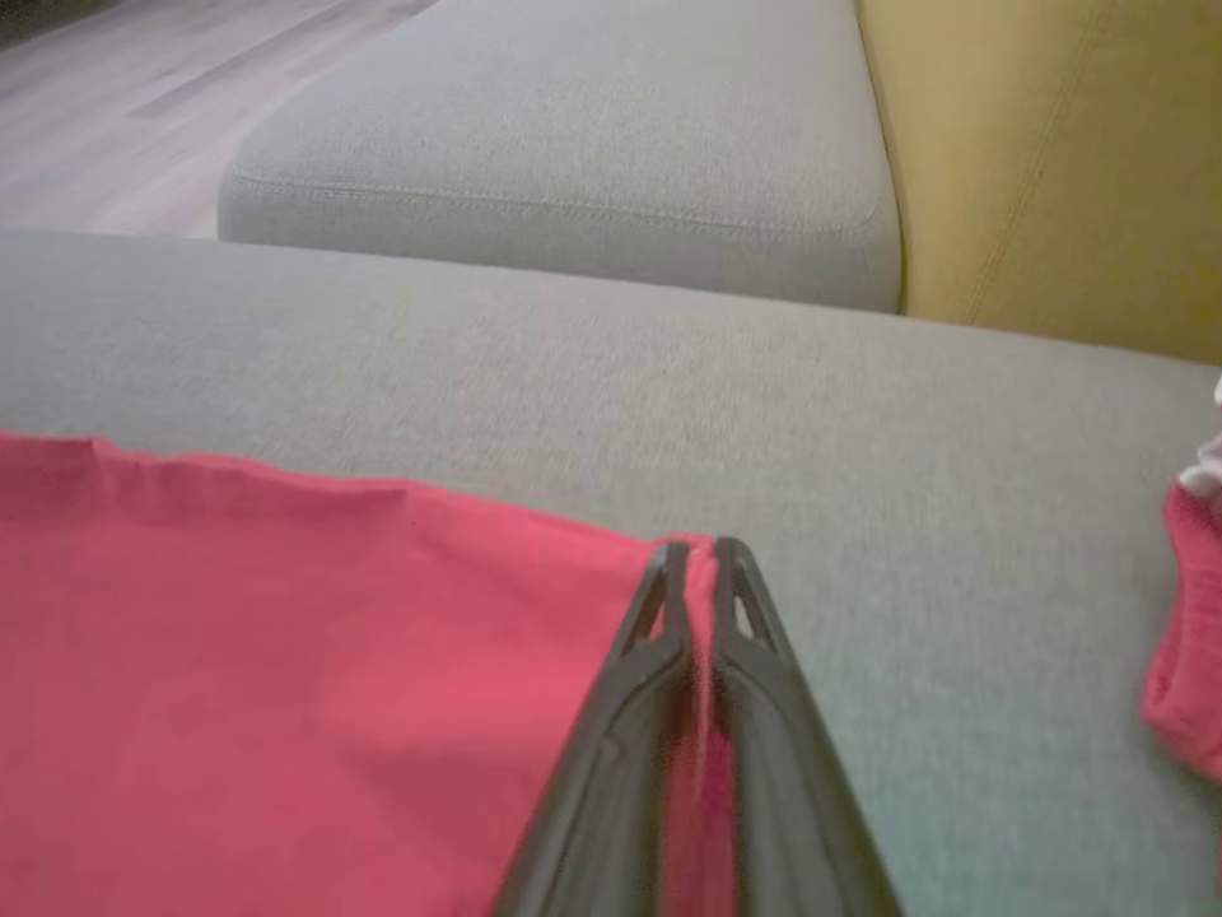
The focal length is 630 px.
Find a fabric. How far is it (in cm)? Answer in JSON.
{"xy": [603, 138], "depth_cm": 47.5}
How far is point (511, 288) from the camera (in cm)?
31.2
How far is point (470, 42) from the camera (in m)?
0.578
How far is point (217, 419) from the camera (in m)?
0.227
